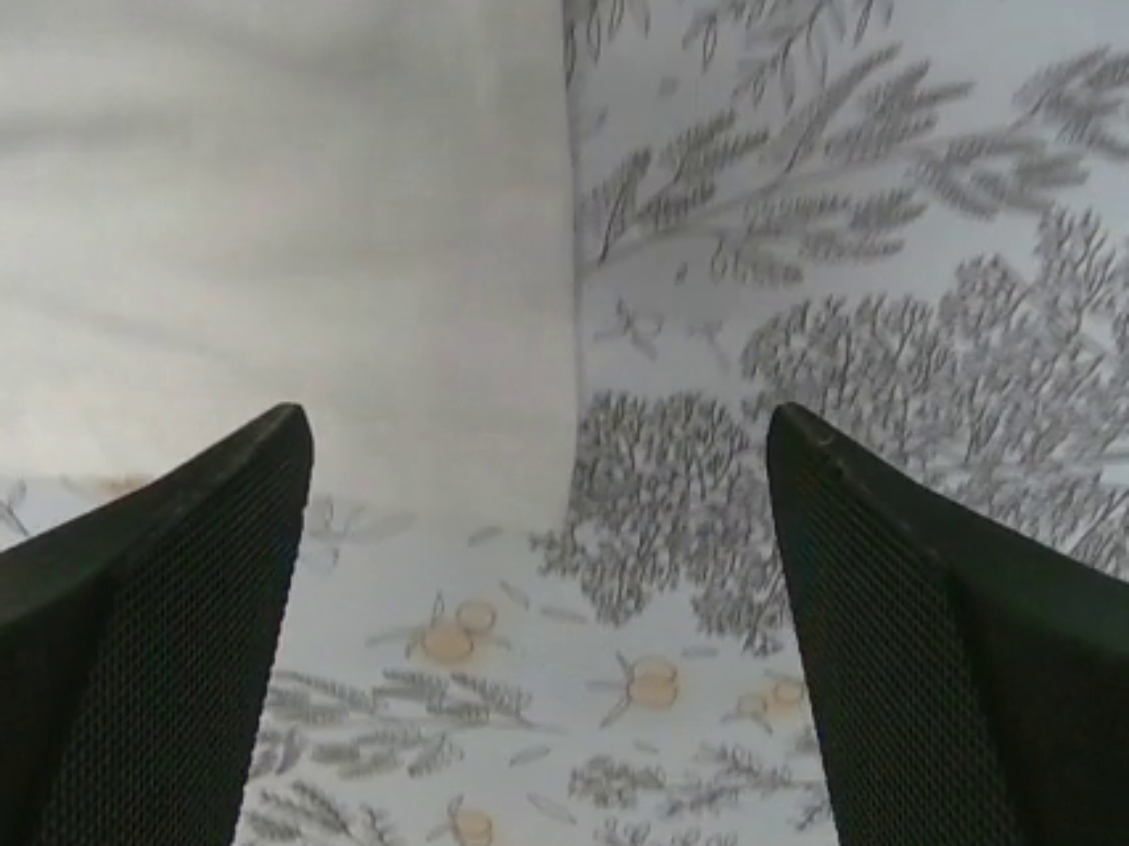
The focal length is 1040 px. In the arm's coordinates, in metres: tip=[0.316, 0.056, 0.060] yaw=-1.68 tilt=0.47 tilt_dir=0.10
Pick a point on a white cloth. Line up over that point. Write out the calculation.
White cloth: pixel (130, 25)
Spot straight below the gripper: (567, 294)
Offset right in the image ≈ -0.076 m
Offset up in the image ≈ 0.048 m
Image right, in the arm's axes = (cos(yaw), sin(yaw)) = (cos(-1.68), sin(-1.68)) = (-0.109, -0.994)
Image up, in the arm's axes = (-sin(yaw), cos(yaw)) = (0.994, -0.109)
Move = offset right × image right + offset up × image up = -0.076 × (-0.109, -0.994) + 0.048 × (0.994, -0.109) = (0.056, 0.070) m
Target = tip + move = (0.316, 0.056) + (0.056, 0.070) = (0.372, 0.126) m
Length of the move = √(0.056² + 0.070²) = 0.090 m
Lined up already (within 0.02 m)? 0.090 ≥ 0.02, so no
